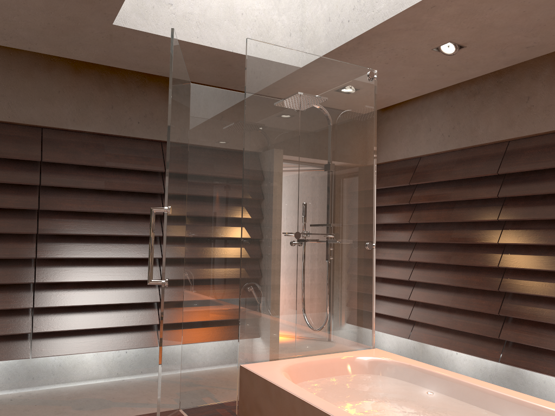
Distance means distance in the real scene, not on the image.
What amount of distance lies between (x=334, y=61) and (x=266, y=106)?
0.56 metres

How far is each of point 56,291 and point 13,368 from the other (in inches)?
26.0

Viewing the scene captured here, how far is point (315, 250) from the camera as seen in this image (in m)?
2.70

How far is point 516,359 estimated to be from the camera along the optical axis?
3.72 meters

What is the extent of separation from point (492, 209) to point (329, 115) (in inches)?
78.5

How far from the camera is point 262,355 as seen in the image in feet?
8.22

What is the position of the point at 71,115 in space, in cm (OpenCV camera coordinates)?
(-169, -76, 394)

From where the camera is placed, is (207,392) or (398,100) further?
(398,100)

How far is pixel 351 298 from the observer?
2811 millimetres

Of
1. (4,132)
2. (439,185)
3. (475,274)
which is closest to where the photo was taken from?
(4,132)

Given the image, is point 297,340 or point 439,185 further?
point 439,185

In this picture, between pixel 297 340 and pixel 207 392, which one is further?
pixel 207 392

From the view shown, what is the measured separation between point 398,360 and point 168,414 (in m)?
1.29

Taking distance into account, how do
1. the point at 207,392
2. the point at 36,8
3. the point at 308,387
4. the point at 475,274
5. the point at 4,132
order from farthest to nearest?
the point at 475,274 > the point at 4,132 > the point at 207,392 > the point at 36,8 > the point at 308,387

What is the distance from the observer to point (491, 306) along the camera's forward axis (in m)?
3.93

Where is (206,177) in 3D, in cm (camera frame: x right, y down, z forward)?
(-49, -21, 334)

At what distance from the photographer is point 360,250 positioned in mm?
2859

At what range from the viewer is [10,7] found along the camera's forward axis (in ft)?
9.52

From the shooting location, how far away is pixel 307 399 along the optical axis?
1.91 meters

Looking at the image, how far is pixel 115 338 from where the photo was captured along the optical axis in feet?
13.1

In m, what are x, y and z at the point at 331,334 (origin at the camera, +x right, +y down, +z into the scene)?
(0.31, 0.72, 2.73)

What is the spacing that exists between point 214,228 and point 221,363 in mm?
937

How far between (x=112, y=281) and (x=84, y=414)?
1225 millimetres
